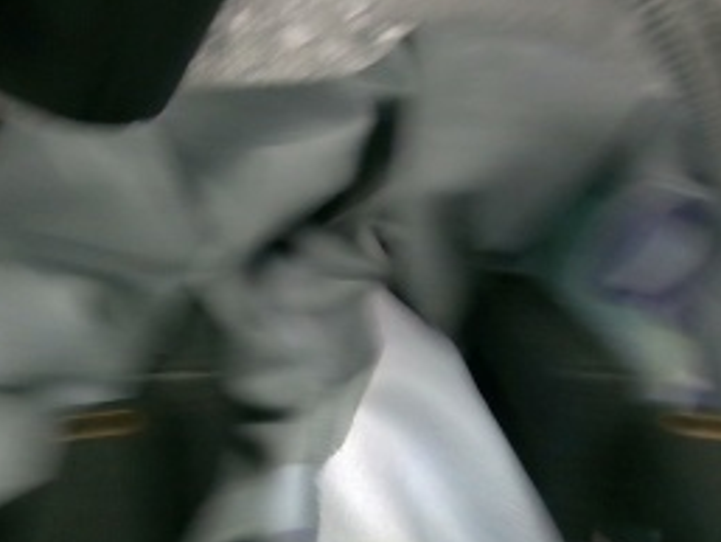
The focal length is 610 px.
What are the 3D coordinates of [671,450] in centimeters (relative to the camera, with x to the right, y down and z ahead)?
(2.9, 1.7, 5.9)

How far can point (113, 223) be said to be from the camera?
6.6 cm

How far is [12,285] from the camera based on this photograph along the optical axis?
6.5 centimetres

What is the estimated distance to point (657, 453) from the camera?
0.195 feet

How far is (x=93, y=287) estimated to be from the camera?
0.223ft

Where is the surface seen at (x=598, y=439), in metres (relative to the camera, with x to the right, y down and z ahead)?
(0.025, 0.018, 0.067)

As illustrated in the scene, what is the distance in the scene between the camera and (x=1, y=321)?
0.07 meters

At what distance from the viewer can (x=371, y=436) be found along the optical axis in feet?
0.34

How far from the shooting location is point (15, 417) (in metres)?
0.06

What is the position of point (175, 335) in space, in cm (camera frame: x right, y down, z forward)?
(-2.2, 0.8, 7.1)

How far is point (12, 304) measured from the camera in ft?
0.21

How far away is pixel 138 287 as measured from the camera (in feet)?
0.23
